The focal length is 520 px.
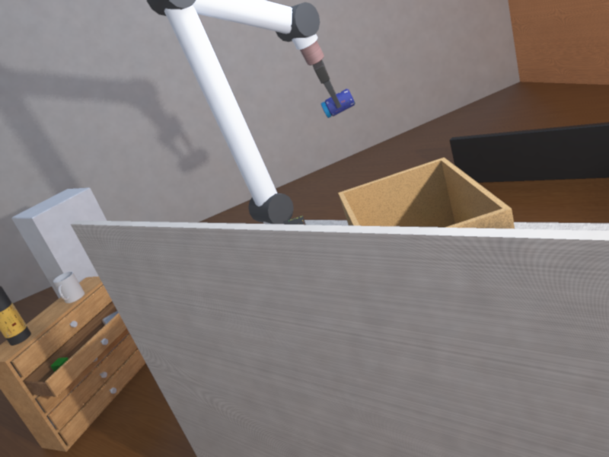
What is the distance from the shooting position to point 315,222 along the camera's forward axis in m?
1.868

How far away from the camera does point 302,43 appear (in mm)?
1628

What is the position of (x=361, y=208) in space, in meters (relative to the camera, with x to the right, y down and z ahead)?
(0.155, -0.055, 1.436)

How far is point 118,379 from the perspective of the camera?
8.119ft

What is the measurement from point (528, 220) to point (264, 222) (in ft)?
5.498

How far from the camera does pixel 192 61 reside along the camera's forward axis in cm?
142.2

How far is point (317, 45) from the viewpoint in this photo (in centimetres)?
165.8

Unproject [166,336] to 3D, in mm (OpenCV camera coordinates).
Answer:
(-353, 276, 1343)

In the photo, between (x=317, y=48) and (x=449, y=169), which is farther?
(x=317, y=48)

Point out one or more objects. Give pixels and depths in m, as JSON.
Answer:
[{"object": "jar", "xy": [343, 101], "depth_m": 1.756}]

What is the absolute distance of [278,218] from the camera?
1619 mm

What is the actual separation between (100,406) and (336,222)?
1436 millimetres

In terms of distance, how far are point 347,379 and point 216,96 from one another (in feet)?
2.863

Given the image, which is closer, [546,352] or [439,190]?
[546,352]

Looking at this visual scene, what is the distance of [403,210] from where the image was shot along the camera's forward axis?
4.758ft

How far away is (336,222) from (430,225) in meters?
0.409

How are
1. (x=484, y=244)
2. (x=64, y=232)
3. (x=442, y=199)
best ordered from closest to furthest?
(x=484, y=244), (x=442, y=199), (x=64, y=232)

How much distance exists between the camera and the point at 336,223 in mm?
1799
